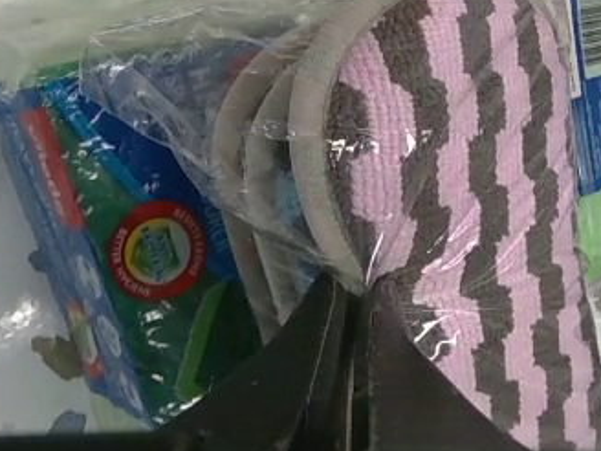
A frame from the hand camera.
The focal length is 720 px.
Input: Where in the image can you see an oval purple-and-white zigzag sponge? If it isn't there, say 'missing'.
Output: (x=484, y=186)
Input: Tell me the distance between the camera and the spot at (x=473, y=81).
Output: 14.5 cm.
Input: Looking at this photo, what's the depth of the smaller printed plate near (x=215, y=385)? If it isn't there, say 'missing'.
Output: missing
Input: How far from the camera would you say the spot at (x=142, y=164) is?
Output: 17.1 cm.
